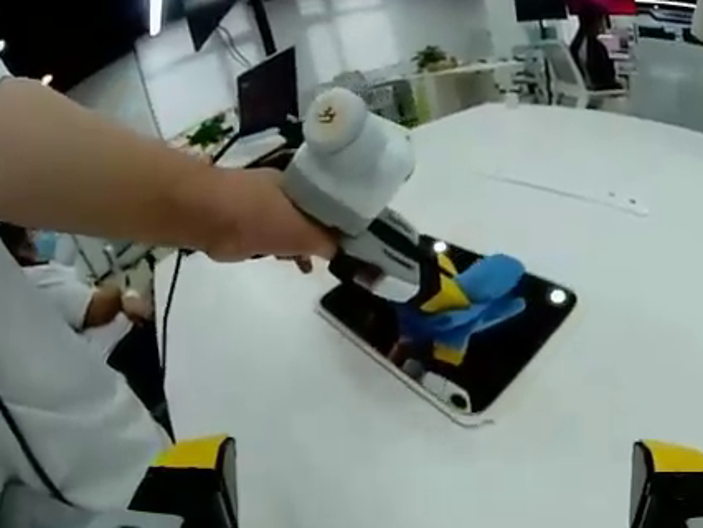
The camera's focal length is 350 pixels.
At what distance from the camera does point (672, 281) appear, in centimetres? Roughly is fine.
About 22 cm.

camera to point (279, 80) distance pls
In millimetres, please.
Around 836 mm.

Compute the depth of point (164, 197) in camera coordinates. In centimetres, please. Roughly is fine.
The depth is 18 cm.

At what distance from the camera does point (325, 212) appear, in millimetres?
The camera is 210 mm from point (325, 212).

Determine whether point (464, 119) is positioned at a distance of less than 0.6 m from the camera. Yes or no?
no

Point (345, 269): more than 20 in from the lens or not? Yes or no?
no

